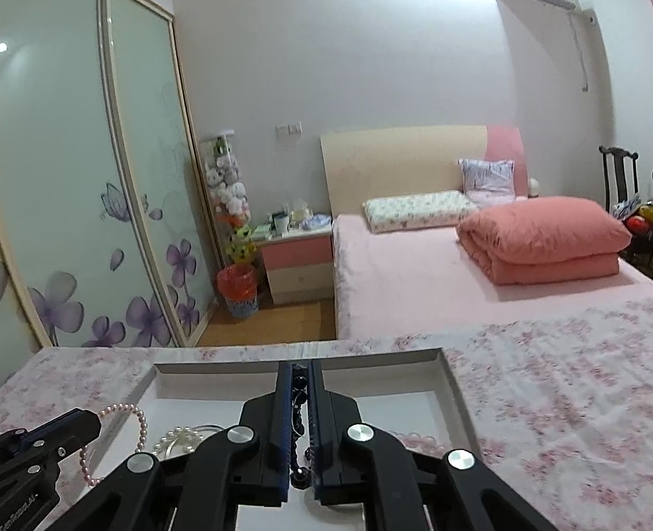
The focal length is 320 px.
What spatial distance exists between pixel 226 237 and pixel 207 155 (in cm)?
59.9

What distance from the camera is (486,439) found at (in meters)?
0.23

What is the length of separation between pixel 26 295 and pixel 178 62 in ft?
6.53

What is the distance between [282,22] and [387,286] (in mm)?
1952

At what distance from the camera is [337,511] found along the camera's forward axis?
186 mm

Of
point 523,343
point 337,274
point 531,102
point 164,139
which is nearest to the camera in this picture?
point 523,343

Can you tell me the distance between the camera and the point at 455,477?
0.190 ft

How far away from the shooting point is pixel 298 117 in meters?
2.04

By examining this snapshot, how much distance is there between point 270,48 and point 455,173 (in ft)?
5.04

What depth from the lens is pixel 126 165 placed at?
129.5 cm

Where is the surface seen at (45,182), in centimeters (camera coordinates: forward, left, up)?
(81.3, 99.9, 32.7)

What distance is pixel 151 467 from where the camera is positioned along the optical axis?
5.7 cm

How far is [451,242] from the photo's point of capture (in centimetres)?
152.8

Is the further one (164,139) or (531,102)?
(531,102)

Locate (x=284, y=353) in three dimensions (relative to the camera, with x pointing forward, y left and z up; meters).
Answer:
(0.389, 0.051, -0.109)

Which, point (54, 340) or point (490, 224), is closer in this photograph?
point (54, 340)

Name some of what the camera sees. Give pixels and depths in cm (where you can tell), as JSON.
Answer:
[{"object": "dark bead bracelet", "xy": [300, 421]}, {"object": "tray", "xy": [458, 405], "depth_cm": 24.3}, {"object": "pink pearl bracelet", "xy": [111, 442]}]

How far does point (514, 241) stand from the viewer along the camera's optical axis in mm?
1006
